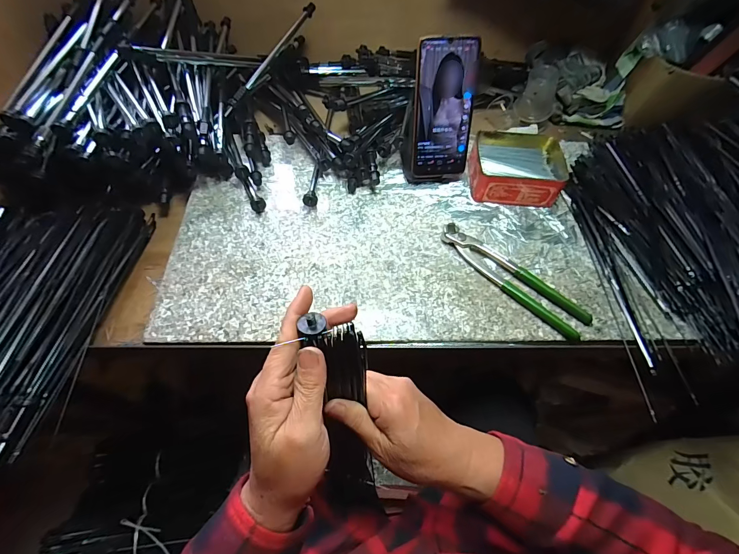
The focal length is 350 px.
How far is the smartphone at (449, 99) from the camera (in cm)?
45.4
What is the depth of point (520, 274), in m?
0.418
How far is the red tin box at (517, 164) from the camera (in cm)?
50.8
